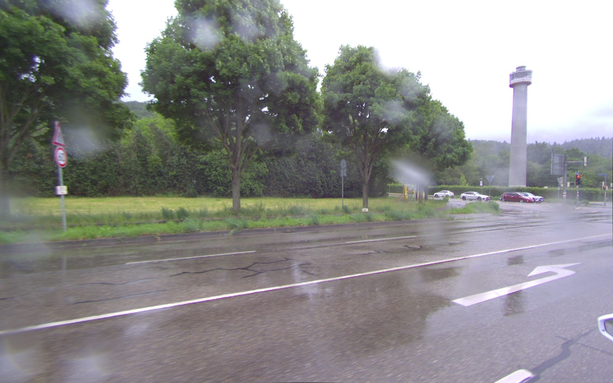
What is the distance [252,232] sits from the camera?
11.5m

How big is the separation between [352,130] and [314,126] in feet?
17.8

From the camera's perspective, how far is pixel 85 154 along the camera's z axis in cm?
3914

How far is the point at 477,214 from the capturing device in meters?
20.7

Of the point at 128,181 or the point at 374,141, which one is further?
the point at 128,181

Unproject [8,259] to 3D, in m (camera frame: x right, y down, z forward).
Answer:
(-8.04, 1.70, 8.41)

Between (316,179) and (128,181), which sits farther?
(316,179)

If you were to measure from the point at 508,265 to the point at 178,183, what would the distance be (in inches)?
1661

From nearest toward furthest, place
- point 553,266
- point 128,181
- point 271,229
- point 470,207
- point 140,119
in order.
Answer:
1. point 553,266
2. point 271,229
3. point 470,207
4. point 128,181
5. point 140,119

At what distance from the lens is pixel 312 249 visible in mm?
13026

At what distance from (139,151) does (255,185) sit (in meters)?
16.0

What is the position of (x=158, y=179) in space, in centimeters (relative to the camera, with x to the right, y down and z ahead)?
(-1985, -182, 4145)

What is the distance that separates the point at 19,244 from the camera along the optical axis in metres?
8.37

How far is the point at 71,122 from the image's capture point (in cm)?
1313

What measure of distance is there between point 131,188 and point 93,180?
4285 millimetres

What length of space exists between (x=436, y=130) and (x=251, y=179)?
1067 inches

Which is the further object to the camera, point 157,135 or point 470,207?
point 157,135

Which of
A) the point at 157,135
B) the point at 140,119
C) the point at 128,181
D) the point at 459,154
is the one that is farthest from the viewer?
the point at 140,119

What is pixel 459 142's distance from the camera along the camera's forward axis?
114 feet

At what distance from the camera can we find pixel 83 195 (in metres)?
34.8

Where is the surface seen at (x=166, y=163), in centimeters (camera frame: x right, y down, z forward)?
(-2086, -427, 4595)

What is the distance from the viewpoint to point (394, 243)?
898 centimetres

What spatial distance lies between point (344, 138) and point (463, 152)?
63.6ft
